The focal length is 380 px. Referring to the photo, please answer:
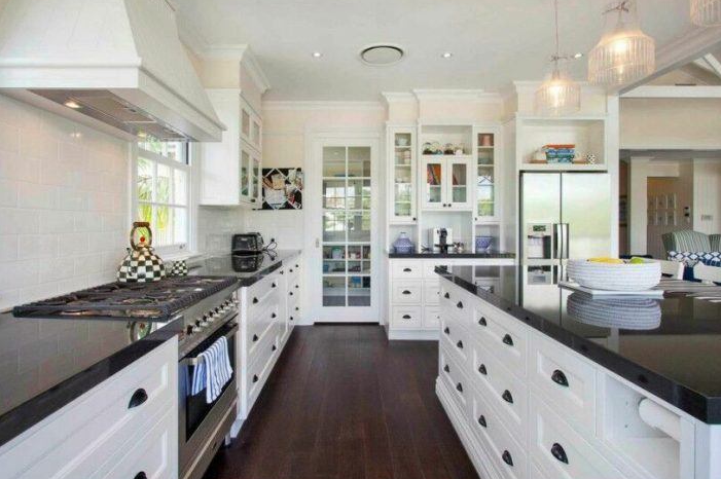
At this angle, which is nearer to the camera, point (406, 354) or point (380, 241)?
point (406, 354)

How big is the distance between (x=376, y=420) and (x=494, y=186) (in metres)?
2.97

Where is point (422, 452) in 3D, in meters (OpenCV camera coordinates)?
(0.32, 1.11, 2.01)

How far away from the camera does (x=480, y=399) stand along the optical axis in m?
1.81

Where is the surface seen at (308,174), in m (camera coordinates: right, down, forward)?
(-0.63, -0.78, 4.56)

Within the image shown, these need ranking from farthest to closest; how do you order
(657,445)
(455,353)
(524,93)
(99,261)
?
1. (524,93)
2. (455,353)
3. (99,261)
4. (657,445)

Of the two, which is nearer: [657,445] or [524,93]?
[657,445]

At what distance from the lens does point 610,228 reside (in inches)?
156

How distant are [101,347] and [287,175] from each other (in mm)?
3759

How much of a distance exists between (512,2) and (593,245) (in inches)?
101

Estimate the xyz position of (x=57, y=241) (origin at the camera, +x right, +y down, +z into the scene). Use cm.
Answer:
(-130, 1, 161)

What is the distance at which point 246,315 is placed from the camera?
2.16 metres

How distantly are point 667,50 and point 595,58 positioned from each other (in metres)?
1.99

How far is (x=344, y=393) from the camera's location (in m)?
2.70

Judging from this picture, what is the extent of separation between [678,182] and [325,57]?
8332mm

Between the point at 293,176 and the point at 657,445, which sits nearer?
the point at 657,445

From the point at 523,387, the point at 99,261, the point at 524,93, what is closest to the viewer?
the point at 523,387

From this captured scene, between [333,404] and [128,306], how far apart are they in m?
1.60

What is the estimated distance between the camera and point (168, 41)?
173cm

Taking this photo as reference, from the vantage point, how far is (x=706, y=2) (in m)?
1.51

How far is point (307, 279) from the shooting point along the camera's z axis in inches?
181

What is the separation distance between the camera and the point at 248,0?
8.11 feet

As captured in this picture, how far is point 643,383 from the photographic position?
29.7 inches
